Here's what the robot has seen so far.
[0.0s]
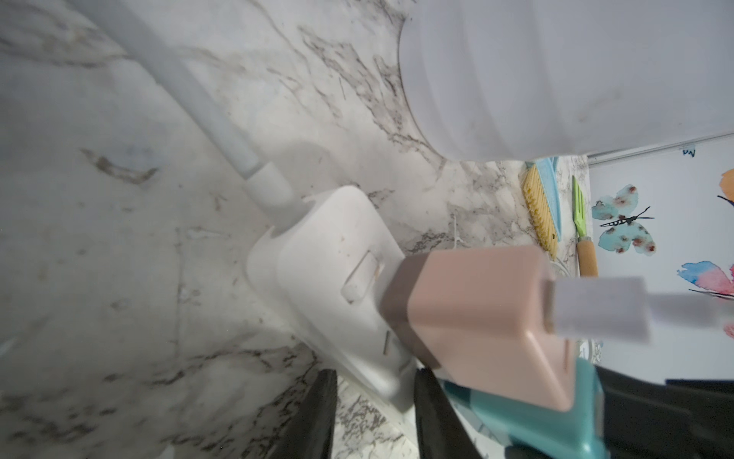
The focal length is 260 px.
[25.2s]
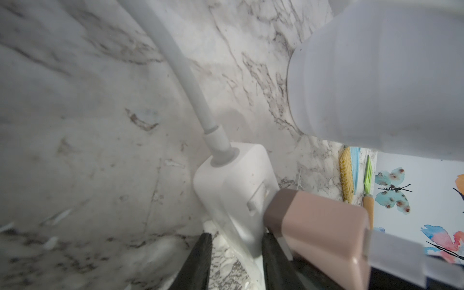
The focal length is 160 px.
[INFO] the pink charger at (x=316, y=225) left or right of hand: right
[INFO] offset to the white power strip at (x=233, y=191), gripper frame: left 0.0 cm; up 3.7 cm; back 0.3 cm
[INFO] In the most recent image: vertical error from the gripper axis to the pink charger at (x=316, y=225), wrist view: up 2.4 cm
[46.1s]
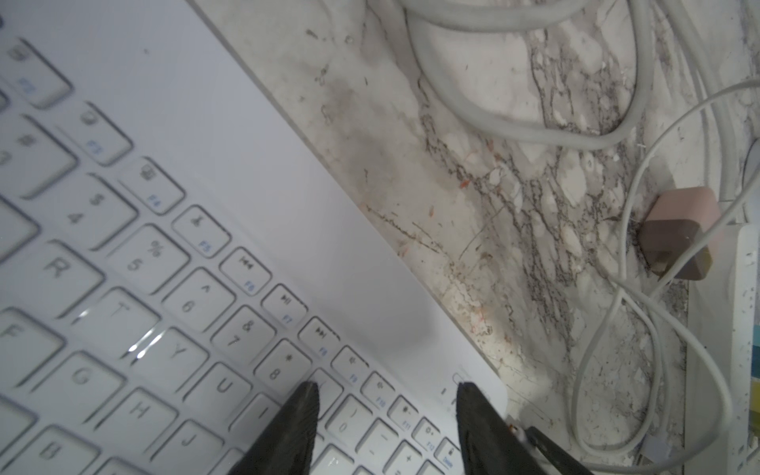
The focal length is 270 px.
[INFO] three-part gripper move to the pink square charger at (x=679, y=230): right 18.7 cm; up 1.8 cm; forward 9.1 cm
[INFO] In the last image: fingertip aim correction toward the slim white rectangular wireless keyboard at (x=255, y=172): left 4.1 cm; up 6.8 cm
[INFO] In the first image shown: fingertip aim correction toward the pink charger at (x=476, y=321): right 2.5 cm; up 4.3 cm
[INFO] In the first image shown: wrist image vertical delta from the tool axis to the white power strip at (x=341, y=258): up 4.9 cm
